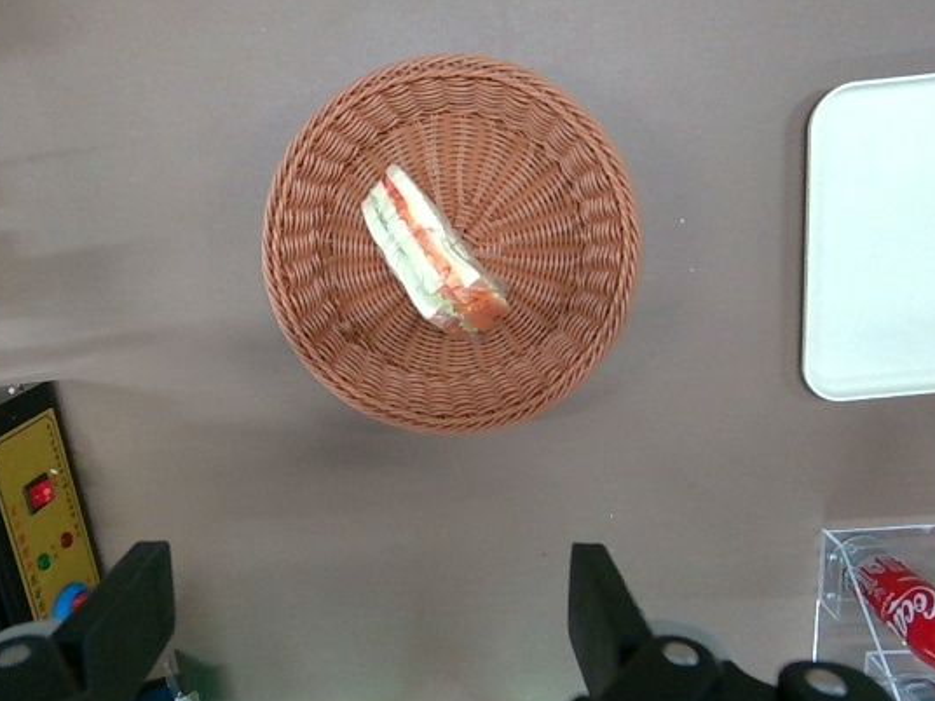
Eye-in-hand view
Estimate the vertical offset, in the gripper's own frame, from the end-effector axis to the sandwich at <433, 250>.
2.4 in up

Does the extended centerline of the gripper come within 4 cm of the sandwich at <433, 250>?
no

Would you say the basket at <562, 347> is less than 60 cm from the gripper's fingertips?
yes

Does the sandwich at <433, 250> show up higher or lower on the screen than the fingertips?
higher

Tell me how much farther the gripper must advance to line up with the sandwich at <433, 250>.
approx. 12.9 in

